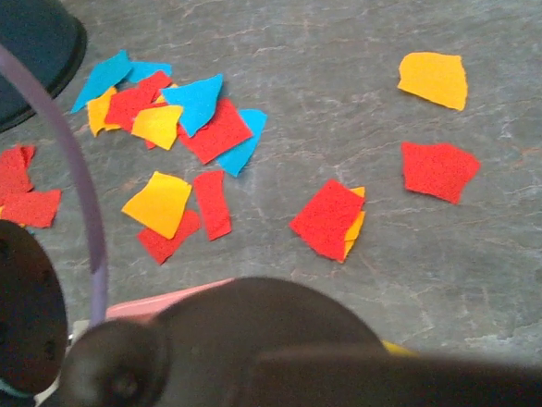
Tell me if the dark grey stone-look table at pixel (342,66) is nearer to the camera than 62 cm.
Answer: Yes
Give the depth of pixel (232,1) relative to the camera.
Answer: 46.2 cm
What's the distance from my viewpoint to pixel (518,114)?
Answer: 30.8 cm
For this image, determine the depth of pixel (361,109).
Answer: 34.5 cm
